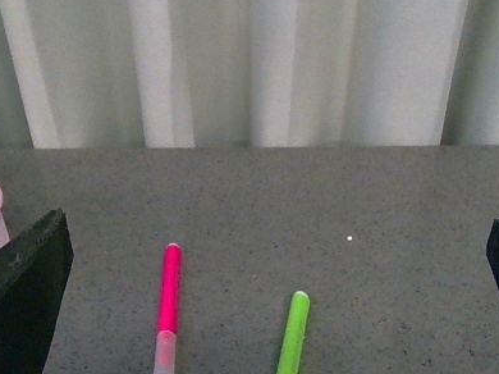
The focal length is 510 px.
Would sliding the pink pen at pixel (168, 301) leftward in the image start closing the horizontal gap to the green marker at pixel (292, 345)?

no

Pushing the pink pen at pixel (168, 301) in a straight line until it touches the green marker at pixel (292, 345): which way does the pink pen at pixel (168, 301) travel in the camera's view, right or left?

right

